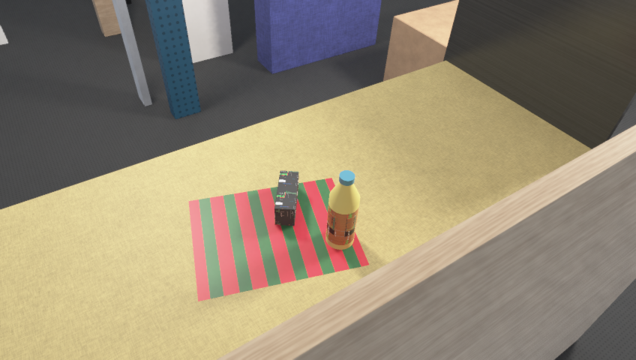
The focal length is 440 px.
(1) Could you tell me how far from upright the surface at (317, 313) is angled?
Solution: 90°
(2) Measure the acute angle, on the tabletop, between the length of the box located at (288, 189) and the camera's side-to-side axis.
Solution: 88°
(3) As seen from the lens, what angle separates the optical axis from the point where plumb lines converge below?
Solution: 46°
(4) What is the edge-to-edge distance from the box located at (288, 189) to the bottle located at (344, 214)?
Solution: 2.9 inches
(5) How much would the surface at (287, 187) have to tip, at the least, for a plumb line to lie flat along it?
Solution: 90°
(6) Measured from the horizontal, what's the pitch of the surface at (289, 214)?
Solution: 90°
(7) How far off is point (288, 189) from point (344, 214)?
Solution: 7.1 inches
